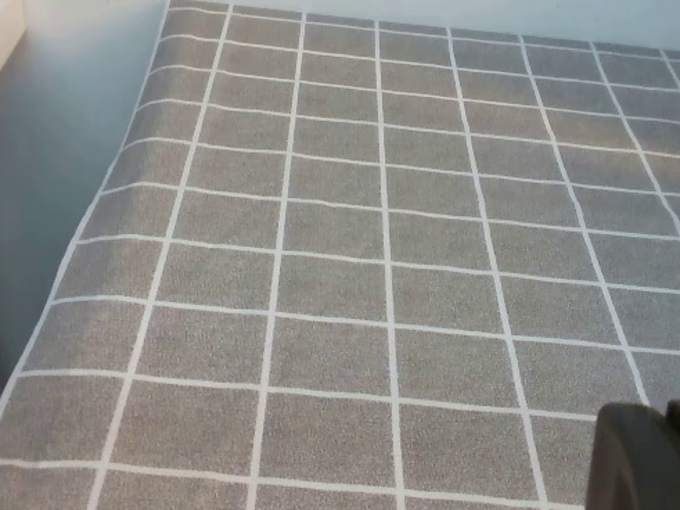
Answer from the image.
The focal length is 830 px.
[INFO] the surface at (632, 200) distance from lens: 18 in
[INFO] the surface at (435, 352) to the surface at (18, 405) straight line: 7 in
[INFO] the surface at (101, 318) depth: 14 in
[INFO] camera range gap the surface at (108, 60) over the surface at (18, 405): 13 in
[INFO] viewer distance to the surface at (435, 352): 14 in
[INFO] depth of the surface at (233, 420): 13 in
